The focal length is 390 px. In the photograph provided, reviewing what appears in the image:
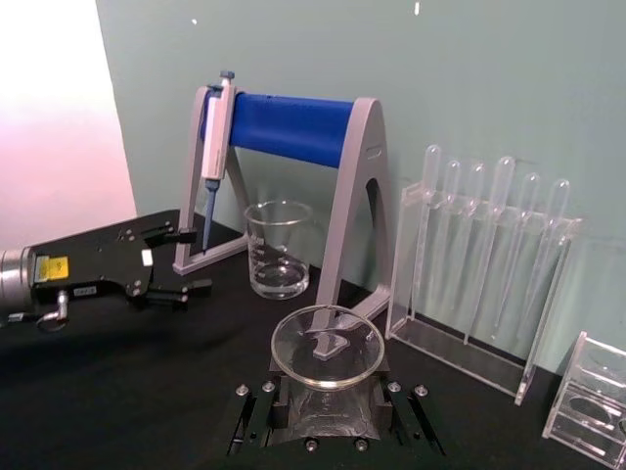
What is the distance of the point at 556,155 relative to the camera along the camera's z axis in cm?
35.4

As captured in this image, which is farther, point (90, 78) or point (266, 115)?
point (90, 78)

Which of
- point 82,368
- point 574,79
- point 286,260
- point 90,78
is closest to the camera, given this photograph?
point 574,79

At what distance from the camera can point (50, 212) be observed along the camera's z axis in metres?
0.937

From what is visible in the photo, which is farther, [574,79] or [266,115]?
[266,115]

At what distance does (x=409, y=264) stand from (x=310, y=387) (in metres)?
0.327

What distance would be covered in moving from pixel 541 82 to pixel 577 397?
0.299 meters

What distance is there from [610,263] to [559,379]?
5.43 inches

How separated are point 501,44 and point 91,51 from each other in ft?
2.910

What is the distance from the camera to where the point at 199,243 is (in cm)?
67.2

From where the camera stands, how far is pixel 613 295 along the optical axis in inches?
14.02

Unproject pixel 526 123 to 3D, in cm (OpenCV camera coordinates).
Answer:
(20.5, -10.6, 36.3)

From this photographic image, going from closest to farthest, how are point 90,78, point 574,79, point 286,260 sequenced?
point 574,79 → point 286,260 → point 90,78

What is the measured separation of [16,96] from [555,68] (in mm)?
979

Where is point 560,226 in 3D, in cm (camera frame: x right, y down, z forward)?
(21.5, -0.7, 32.8)

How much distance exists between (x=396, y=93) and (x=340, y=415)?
0.390m

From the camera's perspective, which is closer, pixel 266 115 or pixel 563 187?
pixel 563 187

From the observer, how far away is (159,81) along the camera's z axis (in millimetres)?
783

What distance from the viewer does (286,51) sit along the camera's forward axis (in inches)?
21.05

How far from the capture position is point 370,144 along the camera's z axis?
1.265ft

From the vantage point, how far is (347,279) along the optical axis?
23.13 inches

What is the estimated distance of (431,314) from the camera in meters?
0.497

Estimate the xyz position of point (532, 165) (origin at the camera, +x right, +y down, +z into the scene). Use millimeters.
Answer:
(215, -67, 370)
